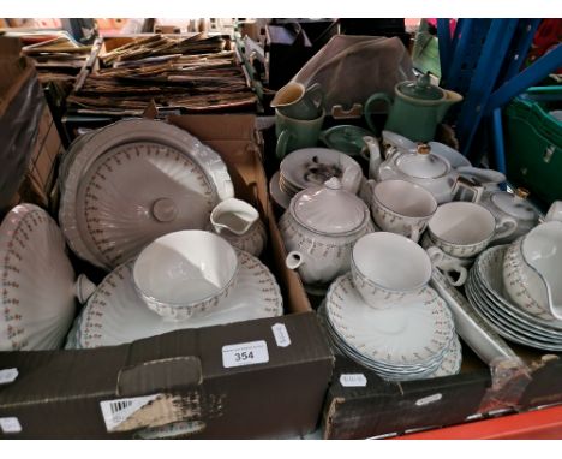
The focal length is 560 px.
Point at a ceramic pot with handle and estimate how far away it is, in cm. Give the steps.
Position in the image: (418, 171)
Edge pixels: (369, 153), (480, 192)
Apparent size = √((480 - 369)² + (192 - 153)²) = 118 px
Real size ≈ 19.0 cm
Depth = focal length · real size / apparent size = 560 · 19.0 / 118 = 90.2 cm
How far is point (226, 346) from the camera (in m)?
0.628
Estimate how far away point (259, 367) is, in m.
0.611
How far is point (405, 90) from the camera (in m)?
1.024
